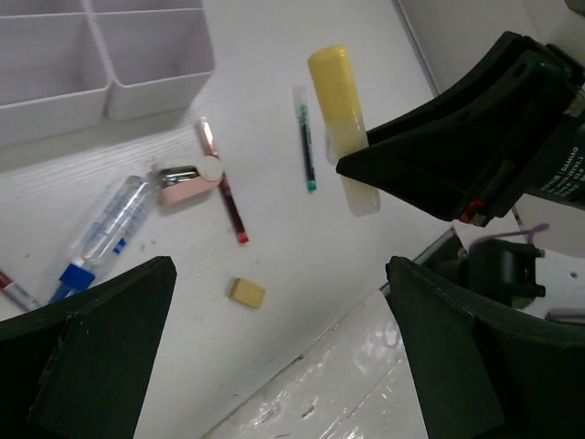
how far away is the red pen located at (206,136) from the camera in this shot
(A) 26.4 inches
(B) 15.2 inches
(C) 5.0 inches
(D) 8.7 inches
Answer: B
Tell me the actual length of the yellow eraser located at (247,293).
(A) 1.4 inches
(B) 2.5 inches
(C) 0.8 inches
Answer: A
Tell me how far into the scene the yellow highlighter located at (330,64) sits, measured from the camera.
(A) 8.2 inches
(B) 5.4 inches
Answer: A
